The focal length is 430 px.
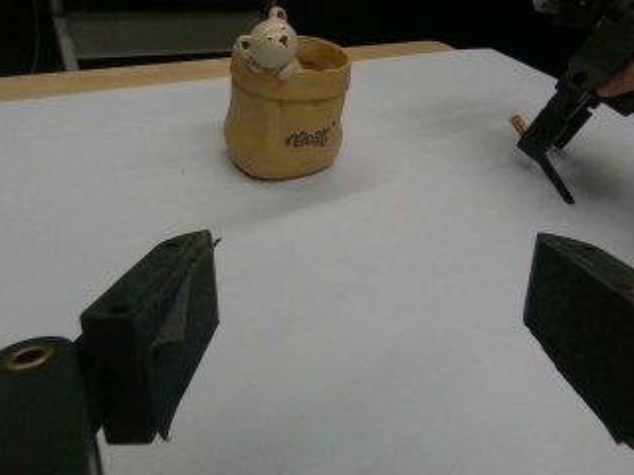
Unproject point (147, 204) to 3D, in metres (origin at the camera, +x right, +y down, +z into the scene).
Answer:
(-0.104, -0.020, 0.268)

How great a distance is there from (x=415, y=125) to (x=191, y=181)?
0.219 metres

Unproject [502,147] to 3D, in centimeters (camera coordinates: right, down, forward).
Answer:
(17.2, -8.4, 39.3)

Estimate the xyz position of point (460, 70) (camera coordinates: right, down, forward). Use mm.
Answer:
(183, -213, 540)

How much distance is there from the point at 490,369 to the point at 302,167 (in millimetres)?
176

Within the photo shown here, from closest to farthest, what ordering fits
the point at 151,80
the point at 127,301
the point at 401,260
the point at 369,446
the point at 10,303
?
the point at 127,301, the point at 369,446, the point at 10,303, the point at 401,260, the point at 151,80

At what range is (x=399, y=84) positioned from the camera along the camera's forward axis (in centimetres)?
47.8

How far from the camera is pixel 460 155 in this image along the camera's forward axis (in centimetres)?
36.9

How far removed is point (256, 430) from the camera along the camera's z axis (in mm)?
171

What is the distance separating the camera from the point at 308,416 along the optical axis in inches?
6.99

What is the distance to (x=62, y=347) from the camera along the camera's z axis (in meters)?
0.065

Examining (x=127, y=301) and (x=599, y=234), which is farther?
(x=599, y=234)

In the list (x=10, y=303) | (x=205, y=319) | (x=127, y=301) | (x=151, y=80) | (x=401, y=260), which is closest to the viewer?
(x=127, y=301)

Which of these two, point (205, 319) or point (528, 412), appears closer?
point (205, 319)

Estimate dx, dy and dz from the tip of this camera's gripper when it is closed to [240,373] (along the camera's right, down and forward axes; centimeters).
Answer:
(-4.6, 5.2, 7.6)

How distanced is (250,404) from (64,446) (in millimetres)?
139

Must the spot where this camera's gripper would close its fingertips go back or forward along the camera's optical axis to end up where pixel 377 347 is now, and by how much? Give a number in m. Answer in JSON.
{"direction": "forward", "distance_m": 0.095}

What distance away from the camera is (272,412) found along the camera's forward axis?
0.580ft

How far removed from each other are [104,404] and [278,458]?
114 mm

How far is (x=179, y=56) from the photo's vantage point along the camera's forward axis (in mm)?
1631

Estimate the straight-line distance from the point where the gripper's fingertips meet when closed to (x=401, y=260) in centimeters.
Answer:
15.0

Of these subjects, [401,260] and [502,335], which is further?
[401,260]

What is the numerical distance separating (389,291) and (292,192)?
0.102m

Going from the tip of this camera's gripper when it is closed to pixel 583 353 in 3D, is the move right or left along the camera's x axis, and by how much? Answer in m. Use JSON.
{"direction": "right", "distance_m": 0.037}

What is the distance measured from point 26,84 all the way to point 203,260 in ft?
1.397

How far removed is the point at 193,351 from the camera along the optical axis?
8.8 cm

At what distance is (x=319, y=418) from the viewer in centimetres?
17.7
